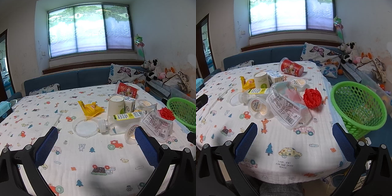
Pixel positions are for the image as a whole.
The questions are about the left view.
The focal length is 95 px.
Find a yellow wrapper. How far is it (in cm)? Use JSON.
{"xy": [91, 110], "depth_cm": 38.2}
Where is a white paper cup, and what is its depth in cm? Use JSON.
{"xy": [116, 105], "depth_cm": 31.3}
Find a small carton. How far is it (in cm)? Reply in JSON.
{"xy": [129, 105], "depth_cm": 34.0}
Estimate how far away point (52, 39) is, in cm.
175.5
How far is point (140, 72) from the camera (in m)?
1.326
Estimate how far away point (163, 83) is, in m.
1.024
